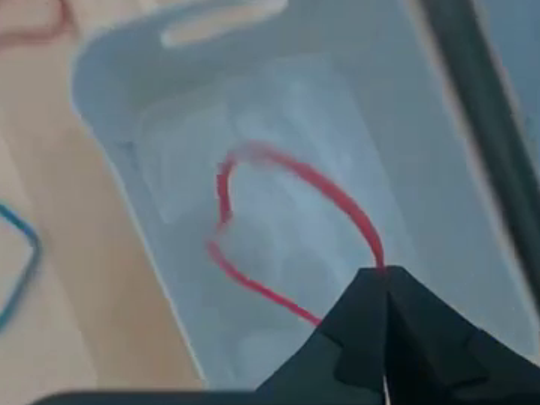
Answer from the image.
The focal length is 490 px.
A string stretched from pixel [137, 344] to pixel [435, 286] would measure 16 cm.
Along the camera's viewing axis, pixel [95, 106] is 20 cm out.
The z-distance from the camera to pixel [348, 151] is 27 cm.
The distance between the lens and pixel [221, 255] is 26 cm.
Measured from the camera, pixel [435, 286] is 27 cm away.
The distance from pixel [95, 106] to pixel [348, 151] is 13 cm.
